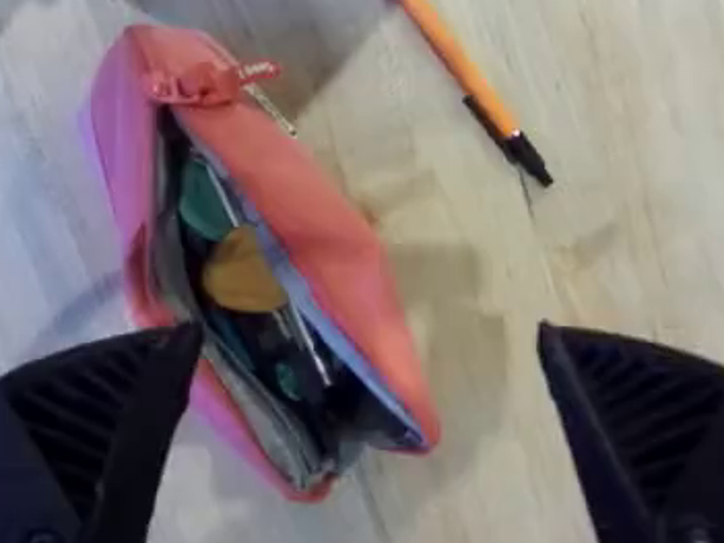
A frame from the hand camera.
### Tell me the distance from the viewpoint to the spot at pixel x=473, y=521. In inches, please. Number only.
16.3

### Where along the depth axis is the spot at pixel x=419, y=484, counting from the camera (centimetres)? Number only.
40.8

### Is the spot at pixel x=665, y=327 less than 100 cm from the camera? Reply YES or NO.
YES

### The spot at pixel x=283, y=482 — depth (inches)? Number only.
12.5

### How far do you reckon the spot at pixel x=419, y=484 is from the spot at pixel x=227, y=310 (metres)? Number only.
0.145

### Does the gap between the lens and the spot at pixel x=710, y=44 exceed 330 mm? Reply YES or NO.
YES

